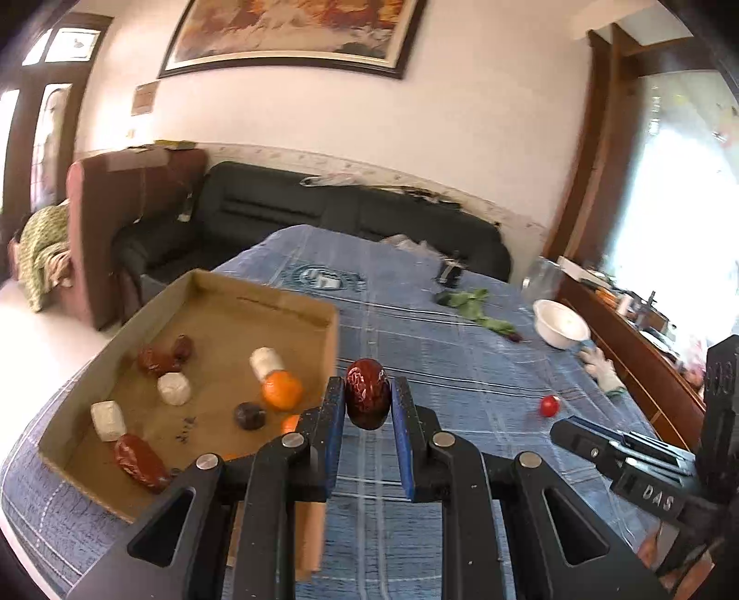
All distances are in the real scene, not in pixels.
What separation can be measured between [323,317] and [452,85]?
169.3 cm

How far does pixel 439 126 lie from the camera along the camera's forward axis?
1.36 meters

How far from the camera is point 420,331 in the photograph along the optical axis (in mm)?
427

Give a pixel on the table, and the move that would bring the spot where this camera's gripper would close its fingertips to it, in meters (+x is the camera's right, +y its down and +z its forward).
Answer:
(462,369), offset (0.130, 0.046, 0.240)

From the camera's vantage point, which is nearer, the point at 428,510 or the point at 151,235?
the point at 428,510

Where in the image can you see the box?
[330,342]

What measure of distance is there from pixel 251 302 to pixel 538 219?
5.954 feet

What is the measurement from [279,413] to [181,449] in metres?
0.09

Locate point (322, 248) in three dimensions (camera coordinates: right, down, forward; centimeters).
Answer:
(-10.8, -14.8, 65.3)

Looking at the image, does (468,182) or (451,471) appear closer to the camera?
(451,471)

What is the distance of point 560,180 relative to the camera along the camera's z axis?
54.66 inches

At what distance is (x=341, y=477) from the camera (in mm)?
196

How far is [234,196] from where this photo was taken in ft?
4.50

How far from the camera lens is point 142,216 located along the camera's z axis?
1.07m

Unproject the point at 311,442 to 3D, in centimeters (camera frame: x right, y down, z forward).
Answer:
(-1.6, 3.8, 7.5)

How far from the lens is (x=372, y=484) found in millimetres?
197

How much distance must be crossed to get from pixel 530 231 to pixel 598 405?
1.51 metres

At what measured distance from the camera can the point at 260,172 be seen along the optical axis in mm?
1388

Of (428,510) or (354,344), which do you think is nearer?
(428,510)
